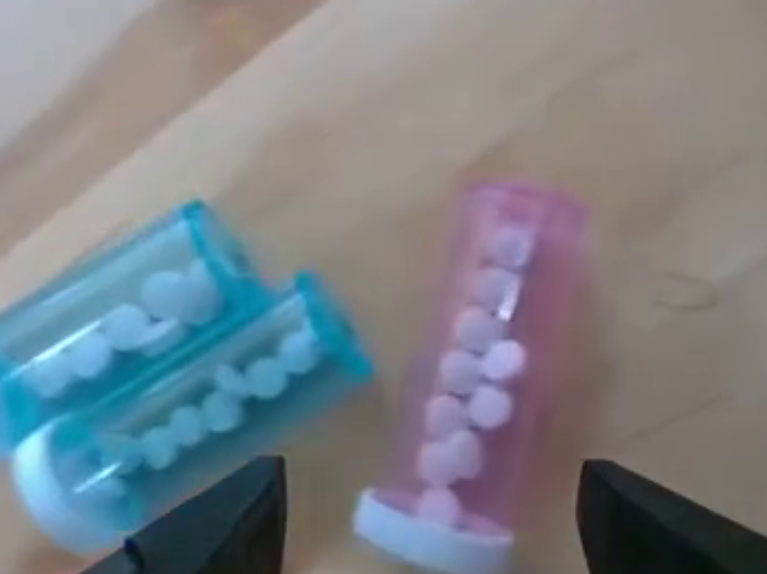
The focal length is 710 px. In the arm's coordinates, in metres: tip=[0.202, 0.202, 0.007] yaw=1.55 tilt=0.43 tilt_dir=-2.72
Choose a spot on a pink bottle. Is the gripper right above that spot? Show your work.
Pink bottle: at (437, 514)
Spot straight below the gripper: (456, 482)
Error right in the image ≈ -0.003 m
Error up in the image ≈ -0.005 m
Image right, in the arm's axes = (cos(yaw), sin(yaw)) = (cos(1.55), sin(1.55)) = (0.021, 1.000)
Image up, in the arm's axes = (-sin(yaw), cos(yaw)) = (-1.000, 0.021)
Move = error right × image right + error up × image up = -0.003 × (0.021, 1.000) + (-0.005) × (-1.000, 0.021) = (0.005, -0.003) m
New position = tip + move = (0.202, 0.202) + (0.005, -0.003) = (0.207, 0.199) m
Distance to move = √(0.005² + (-0.003)²) = 0.006 m
Lined up (within 0.02 m)? 0.006 < 0.02, so yes
